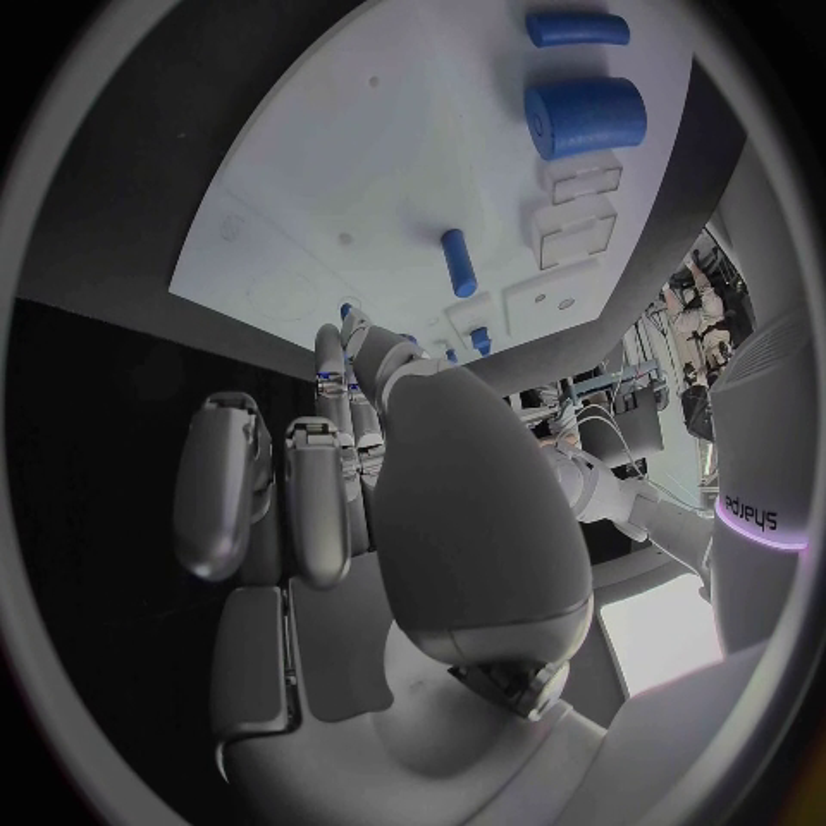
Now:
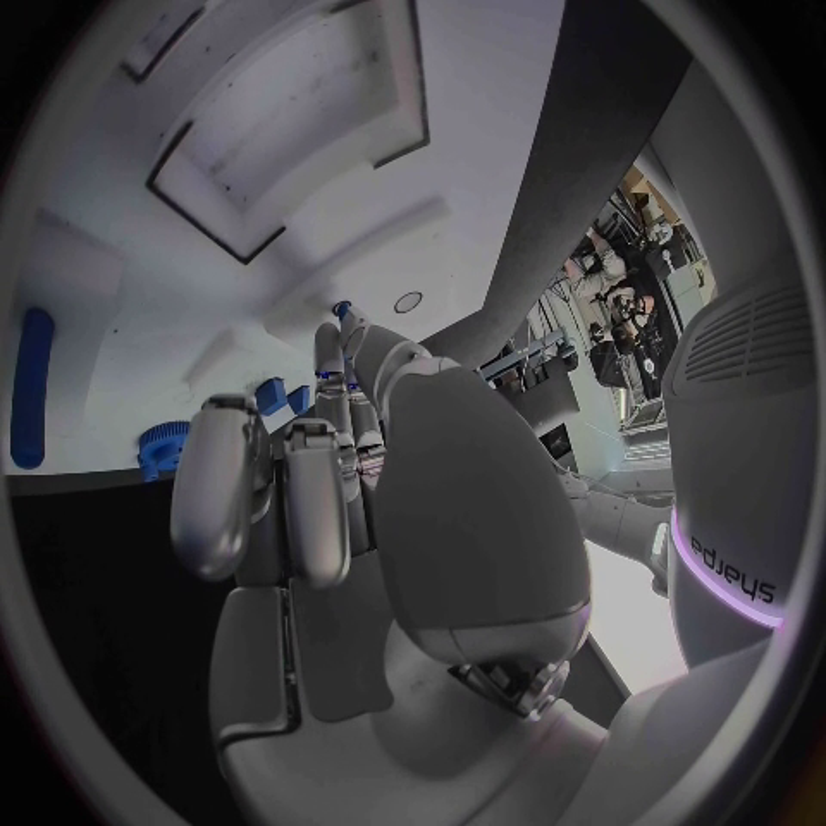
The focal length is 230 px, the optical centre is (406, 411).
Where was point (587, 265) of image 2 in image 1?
[687, 299]
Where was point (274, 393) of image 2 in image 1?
[484, 335]
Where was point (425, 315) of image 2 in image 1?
[566, 314]
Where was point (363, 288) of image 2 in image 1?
[552, 290]
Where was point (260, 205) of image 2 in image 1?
[554, 252]
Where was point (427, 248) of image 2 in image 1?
[582, 277]
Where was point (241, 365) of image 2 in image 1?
[477, 311]
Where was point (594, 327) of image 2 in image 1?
[688, 367]
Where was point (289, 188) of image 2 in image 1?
[563, 250]
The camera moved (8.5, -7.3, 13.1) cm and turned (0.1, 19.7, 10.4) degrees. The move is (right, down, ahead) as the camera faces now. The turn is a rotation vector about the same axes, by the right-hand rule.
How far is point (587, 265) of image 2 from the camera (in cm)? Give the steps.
Match in image 1: (687, 299)
Lens distortion: too large to triangulate
Depth by eye ≈ 198.1 cm
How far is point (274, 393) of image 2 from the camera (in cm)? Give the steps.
Match in image 1: (484, 335)
Lens distortion: too large to triangulate
Depth by eye ≈ 15.8 cm
